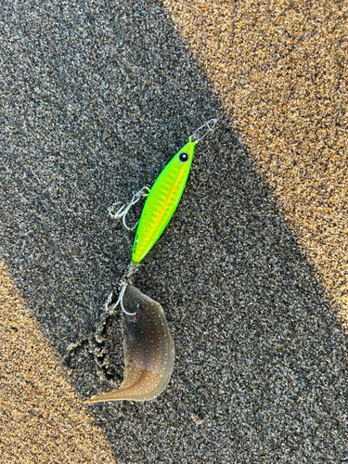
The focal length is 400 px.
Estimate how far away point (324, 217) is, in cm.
24.8
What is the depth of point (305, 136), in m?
0.248
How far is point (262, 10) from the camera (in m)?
0.246
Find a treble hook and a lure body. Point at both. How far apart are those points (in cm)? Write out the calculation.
Treble hook: at (127, 208), depth ≈ 24.6 cm
Lure body: at (162, 201), depth ≈ 23.8 cm
Difference in the image plane ≈ 2.2 cm
Depth difference = 24.6 − 23.8 = 0.8 cm
Total distance = √(difference in the image plane² + depth difference²) = √(2.2² + 0.8²) = 2.3 cm
